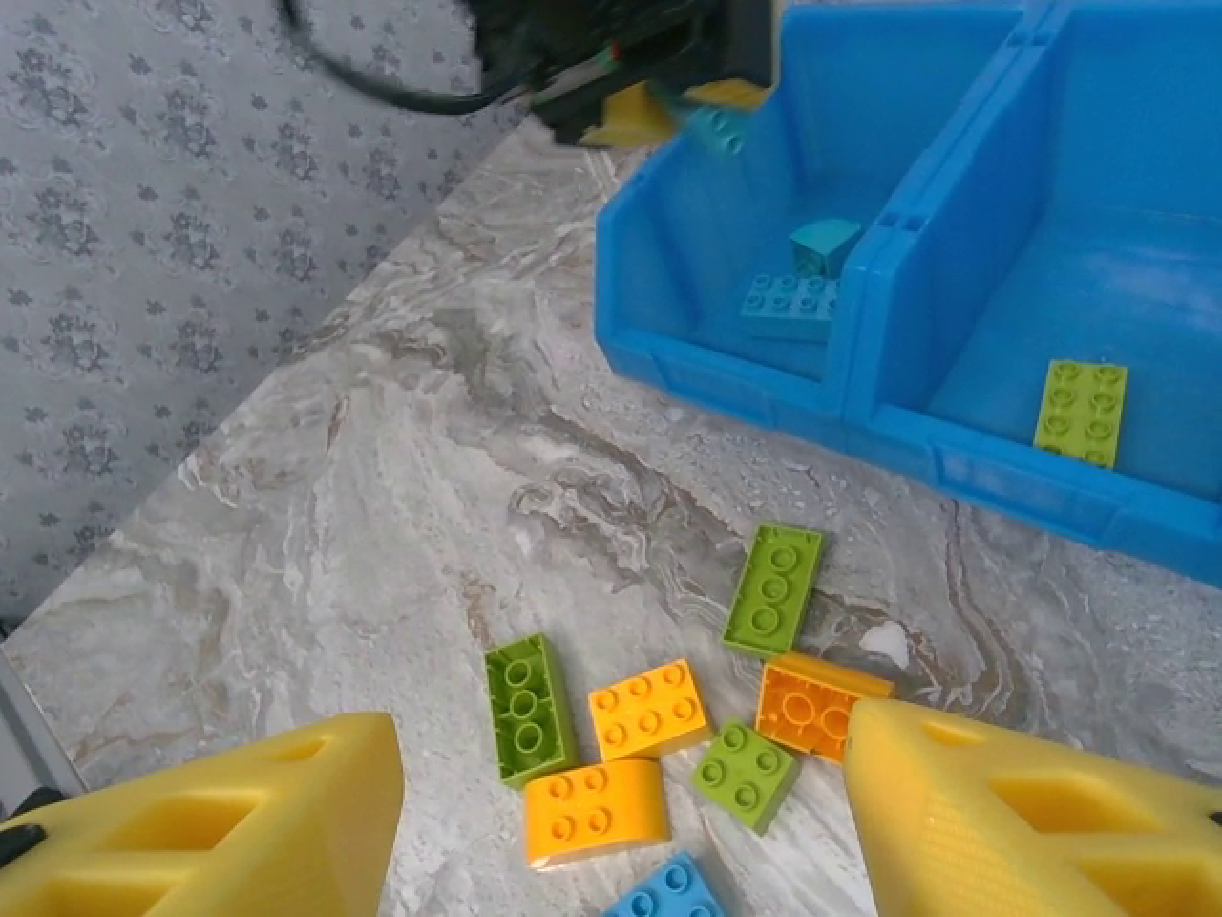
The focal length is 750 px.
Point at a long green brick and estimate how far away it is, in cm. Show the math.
Pixel: (783, 562)
Opposite edges: (741, 580), (807, 599)
Apparent size = √((807 - 741)² + (599 - 580)²) = 69 px
Actual size ≈ 3.2 cm
Distance from the camera = focal length · actual size / apparent size = 750 · 3.2 / 69 = 34.8 cm
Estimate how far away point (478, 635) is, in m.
0.398
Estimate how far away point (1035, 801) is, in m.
0.071
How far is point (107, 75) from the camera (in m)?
0.516
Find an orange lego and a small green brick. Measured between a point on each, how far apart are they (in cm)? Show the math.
Orange lego: at (652, 715), depth ≈ 31.8 cm
Small green brick: at (531, 721), depth ≈ 33.8 cm
Difference across the image ≈ 5.4 cm
Depth difference = 33.8 - 31.8 = 2.0 cm
Straight-line distance = √(difference across the image² + depth difference²) = √(5.4² + 2.0²) = 5.8 cm
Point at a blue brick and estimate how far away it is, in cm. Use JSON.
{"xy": [676, 889], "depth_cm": 27.7}
